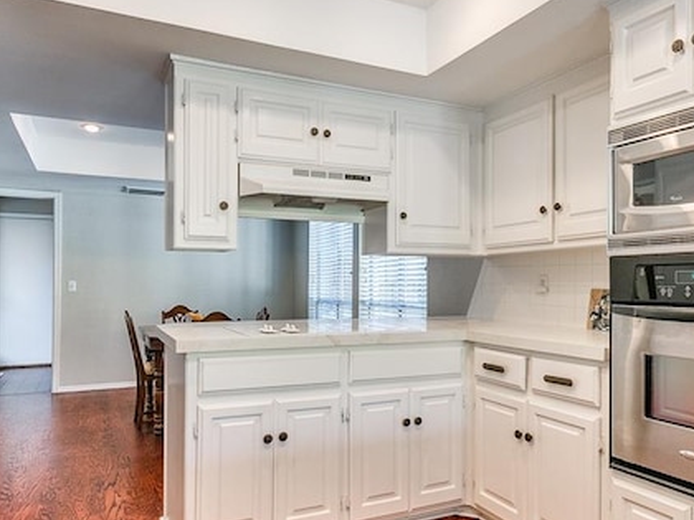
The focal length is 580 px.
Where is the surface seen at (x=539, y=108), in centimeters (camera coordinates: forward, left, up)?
(284, -95, 74)

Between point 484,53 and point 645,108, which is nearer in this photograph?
point 645,108

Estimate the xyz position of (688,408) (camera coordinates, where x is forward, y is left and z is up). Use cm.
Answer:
(168, -105, -46)

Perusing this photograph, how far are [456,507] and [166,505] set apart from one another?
4.59ft

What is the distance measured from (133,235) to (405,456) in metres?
5.06

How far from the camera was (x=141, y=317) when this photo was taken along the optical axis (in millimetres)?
6744

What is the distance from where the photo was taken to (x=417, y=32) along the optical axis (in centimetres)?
276

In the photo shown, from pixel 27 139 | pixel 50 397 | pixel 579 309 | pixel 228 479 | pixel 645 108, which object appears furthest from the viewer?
pixel 50 397

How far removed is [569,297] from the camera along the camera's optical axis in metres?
2.91

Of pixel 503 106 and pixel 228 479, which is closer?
pixel 228 479

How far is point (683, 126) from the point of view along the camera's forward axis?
1733 mm

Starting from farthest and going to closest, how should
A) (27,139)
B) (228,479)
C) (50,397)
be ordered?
(50,397), (27,139), (228,479)

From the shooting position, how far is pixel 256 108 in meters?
2.79

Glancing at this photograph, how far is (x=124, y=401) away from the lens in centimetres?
585

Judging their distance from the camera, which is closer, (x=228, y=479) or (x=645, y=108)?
(x=645, y=108)

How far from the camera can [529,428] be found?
2351 mm

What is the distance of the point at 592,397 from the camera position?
2.06 metres

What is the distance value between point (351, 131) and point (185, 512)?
190cm

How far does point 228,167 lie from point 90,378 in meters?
4.75

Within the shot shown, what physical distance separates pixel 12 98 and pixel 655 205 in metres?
3.30

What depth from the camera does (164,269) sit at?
6.86m

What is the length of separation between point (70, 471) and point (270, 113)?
2570mm

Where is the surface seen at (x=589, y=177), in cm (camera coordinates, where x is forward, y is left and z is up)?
(250, -107, 36)
